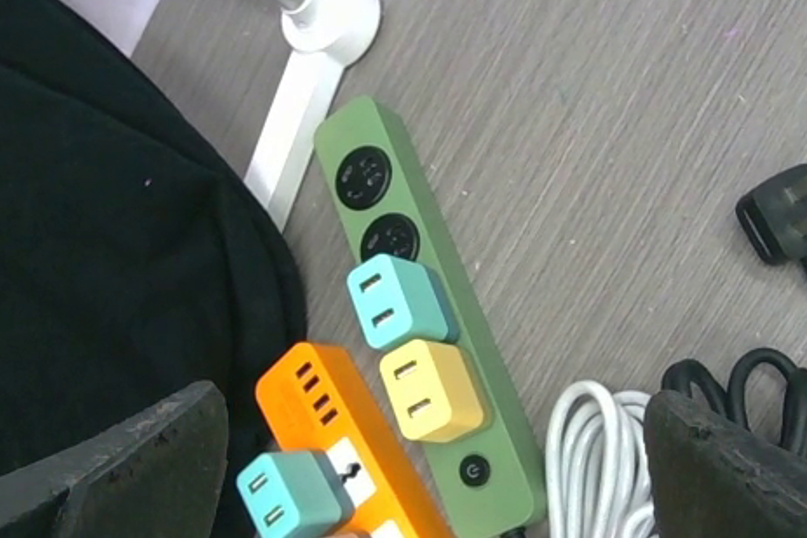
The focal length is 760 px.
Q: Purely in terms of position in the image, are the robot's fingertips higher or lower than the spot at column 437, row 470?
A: The robot's fingertips are higher in the image.
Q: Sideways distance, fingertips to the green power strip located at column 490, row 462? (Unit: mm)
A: Probably 23 mm to the right.
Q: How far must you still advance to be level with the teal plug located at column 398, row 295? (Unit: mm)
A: I'd say 137 mm.
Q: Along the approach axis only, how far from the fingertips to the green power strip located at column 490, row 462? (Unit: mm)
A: 89 mm forward.
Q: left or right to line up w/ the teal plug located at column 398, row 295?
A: Left, as far as I can tell.
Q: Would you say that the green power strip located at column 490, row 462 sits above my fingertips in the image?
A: No.
